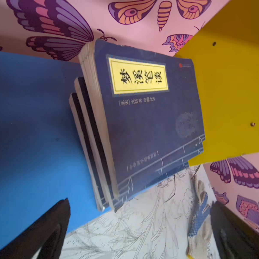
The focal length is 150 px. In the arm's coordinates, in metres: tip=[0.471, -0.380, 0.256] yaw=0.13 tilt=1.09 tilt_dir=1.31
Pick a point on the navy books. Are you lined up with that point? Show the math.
Navy books: at (153, 125)
Spot straight below the gripper: (87, 210)
Error right in the picture ≈ 0.039 m
Error up in the picture ≈ 0.082 m
Picture right, in the arm's axes = (cos(yaw), sin(yaw)) = (cos(0.13), sin(0.13)) = (0.992, 0.130)
Picture up, in the arm's axes = (-sin(yaw), cos(yaw)) = (-0.130, 0.992)
Move = error right · picture right + error up · picture up = 0.039 · (0.992, 0.130) + 0.082 · (-0.130, 0.992) = (0.028, 0.086) m
Goal = tip + move = (0.471, -0.380) + (0.028, 0.086) = (0.499, -0.294) m
Length of the move = √(0.028² + 0.086²) = 0.090 m
Lined up (within 0.02 m)? 0.090 ≥ 0.02, so no
